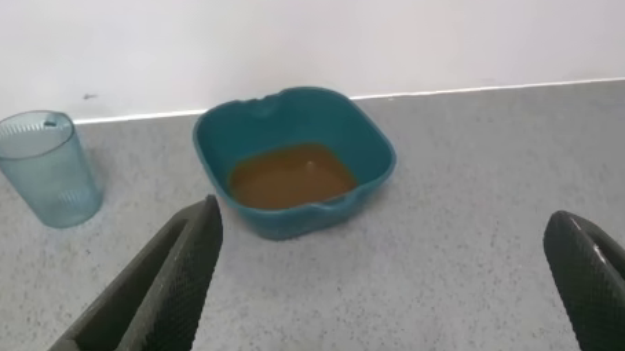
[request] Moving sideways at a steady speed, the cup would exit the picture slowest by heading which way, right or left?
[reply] right
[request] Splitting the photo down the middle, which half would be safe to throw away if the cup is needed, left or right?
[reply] right
